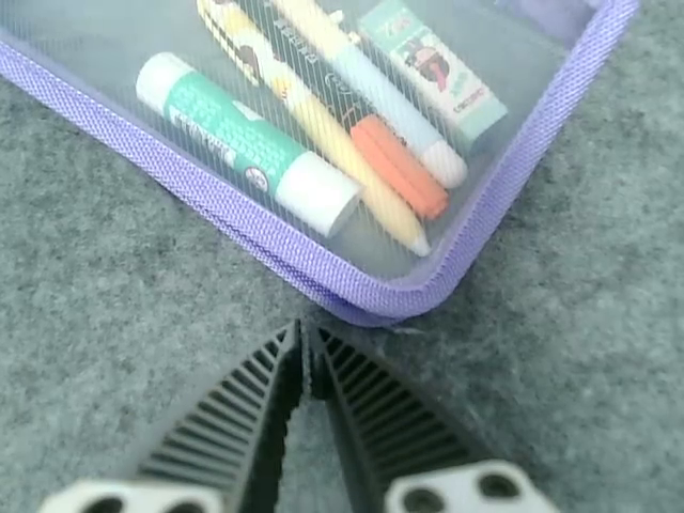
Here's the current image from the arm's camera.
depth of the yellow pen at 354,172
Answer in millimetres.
169 mm
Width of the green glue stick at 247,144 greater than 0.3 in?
Yes
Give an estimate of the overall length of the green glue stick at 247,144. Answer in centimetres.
8.4 cm
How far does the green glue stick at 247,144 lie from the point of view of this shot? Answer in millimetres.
161 mm
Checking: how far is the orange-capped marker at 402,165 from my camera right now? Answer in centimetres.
16.8 cm
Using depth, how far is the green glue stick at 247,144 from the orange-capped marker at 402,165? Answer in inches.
2.1 in
